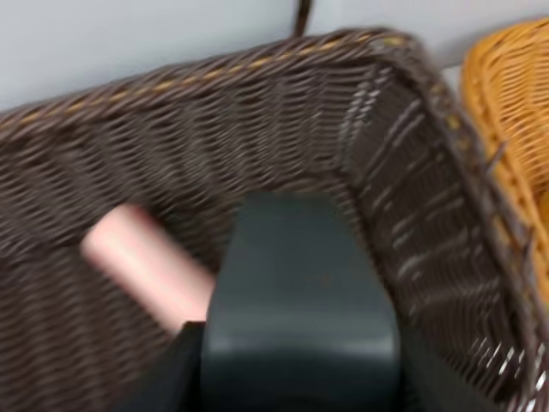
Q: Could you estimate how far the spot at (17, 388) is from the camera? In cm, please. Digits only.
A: 28.9
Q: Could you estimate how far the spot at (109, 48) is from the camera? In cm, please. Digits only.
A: 32.8
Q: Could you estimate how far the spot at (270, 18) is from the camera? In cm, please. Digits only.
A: 33.6
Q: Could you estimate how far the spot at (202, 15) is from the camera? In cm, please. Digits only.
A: 32.1
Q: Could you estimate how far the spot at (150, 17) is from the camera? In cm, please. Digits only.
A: 31.3
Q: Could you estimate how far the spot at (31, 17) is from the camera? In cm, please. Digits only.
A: 29.1
